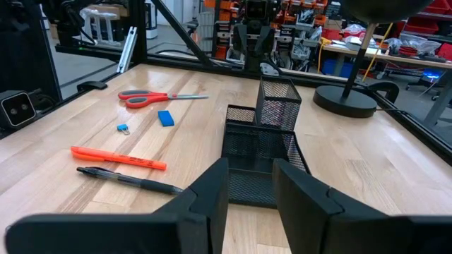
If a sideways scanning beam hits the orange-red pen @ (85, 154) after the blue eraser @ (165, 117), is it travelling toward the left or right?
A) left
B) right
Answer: A
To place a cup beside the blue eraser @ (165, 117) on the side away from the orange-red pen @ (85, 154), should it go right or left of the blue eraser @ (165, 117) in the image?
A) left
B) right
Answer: B
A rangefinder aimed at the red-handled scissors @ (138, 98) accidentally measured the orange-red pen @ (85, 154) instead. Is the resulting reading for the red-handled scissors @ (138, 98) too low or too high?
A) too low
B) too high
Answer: A
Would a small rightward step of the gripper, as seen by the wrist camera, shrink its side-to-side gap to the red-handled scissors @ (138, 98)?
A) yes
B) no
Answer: B
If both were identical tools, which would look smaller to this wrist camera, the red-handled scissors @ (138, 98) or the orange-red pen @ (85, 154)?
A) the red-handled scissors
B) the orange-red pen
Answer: A
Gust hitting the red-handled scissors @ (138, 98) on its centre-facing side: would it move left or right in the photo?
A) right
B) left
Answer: B
